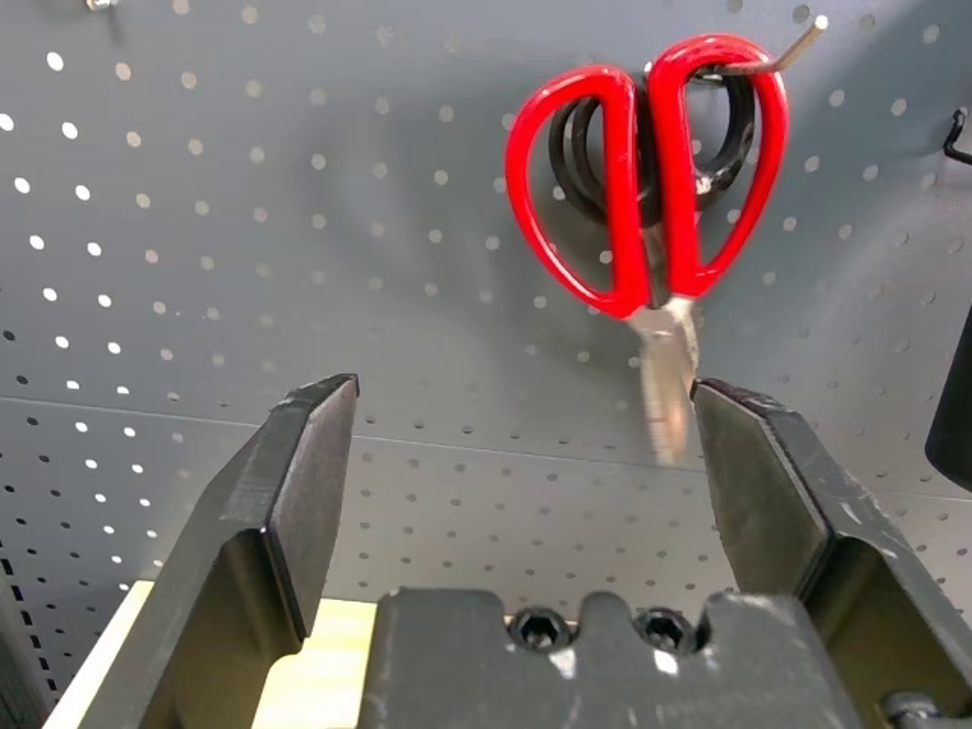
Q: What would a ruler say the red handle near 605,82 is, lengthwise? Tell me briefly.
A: That's around 76 mm.
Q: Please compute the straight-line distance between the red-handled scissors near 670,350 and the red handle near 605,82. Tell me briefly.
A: Looks like 114 mm.
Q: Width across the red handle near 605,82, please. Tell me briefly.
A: I'd put it at 42 mm.
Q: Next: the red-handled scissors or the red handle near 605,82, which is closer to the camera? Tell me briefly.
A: The red handle is closer.
